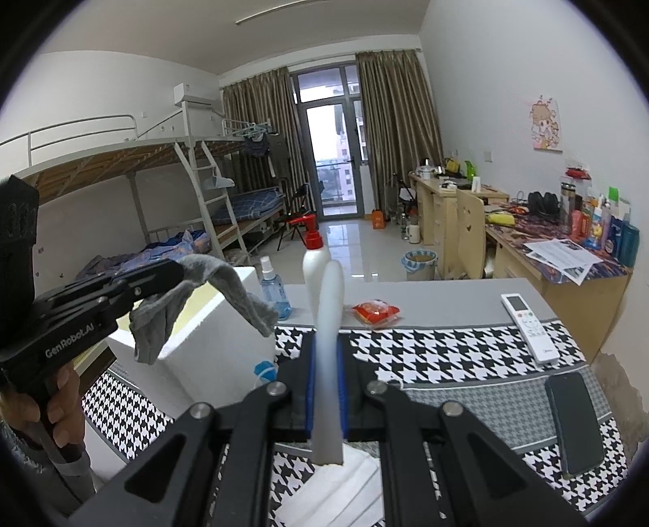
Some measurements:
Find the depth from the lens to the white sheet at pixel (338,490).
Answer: 0.18 m
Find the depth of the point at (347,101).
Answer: 3.17 m
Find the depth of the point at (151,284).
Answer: 0.14 m
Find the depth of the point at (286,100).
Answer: 3.15 m
